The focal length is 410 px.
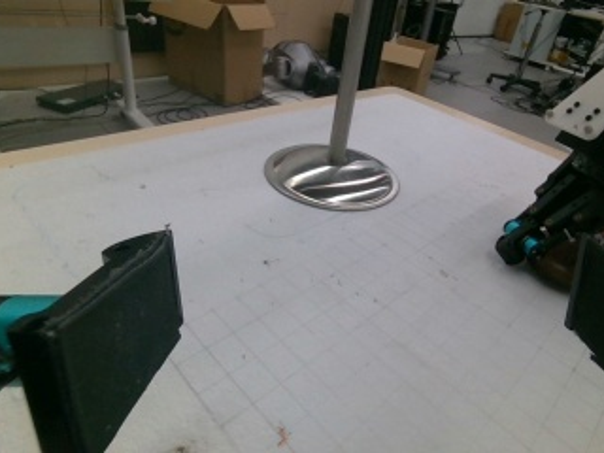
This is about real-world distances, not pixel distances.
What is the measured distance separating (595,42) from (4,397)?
4410 mm

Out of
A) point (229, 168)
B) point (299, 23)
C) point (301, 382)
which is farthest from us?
point (299, 23)

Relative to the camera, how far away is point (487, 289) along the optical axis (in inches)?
12.78

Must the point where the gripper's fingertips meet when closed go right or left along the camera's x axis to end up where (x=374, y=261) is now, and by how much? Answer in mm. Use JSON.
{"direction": "right", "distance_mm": 43}

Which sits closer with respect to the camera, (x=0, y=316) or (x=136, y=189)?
(x=0, y=316)

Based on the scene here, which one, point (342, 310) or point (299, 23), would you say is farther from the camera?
point (299, 23)

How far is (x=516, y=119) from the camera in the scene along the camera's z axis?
9.423 ft

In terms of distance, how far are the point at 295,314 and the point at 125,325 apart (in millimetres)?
218

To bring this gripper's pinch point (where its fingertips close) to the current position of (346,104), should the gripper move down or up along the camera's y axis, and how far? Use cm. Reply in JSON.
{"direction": "up", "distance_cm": 13.1}

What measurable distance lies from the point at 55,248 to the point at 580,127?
15.65 inches

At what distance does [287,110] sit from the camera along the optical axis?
2.030 ft

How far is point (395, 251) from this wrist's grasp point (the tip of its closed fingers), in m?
0.251

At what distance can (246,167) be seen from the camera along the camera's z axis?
0.454 meters

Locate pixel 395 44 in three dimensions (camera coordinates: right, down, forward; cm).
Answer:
(59.9, -116.6, 257.7)

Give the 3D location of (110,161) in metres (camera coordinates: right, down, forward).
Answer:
(-0.194, -0.066, 0.432)

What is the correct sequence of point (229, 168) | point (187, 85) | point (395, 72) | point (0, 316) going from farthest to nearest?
1. point (395, 72)
2. point (187, 85)
3. point (229, 168)
4. point (0, 316)

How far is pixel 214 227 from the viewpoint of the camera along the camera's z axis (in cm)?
35.7

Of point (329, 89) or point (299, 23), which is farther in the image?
point (299, 23)

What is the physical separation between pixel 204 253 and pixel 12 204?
170 millimetres

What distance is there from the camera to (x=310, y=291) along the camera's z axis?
0.993 feet

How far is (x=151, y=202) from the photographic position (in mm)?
377

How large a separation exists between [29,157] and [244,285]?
27.8cm

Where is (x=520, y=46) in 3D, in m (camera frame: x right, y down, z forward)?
(2.260, -1.871, 4.066)

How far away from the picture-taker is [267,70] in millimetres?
2647

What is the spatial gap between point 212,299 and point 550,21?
4.307m

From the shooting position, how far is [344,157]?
45.6 centimetres

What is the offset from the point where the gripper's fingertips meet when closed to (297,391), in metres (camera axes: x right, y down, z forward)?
(-0.021, 0.087, 0.122)
